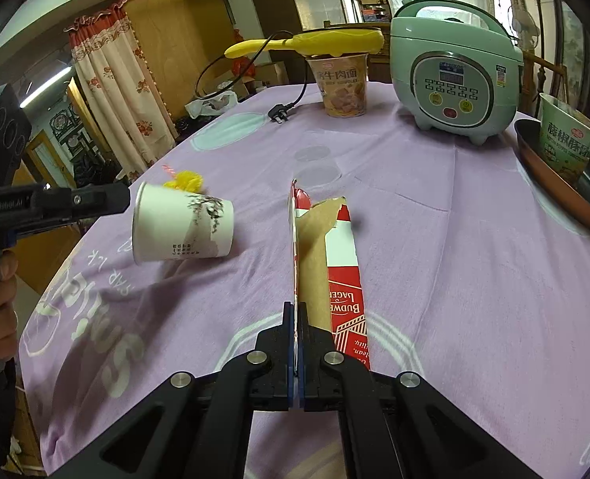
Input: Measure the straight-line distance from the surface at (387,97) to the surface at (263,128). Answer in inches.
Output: 10.5in
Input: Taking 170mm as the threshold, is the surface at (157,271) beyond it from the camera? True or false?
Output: true
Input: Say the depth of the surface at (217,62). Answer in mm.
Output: 1709mm
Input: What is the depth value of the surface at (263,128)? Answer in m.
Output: 0.420m
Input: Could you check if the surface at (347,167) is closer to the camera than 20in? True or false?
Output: true
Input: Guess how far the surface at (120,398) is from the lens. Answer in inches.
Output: 5.5in
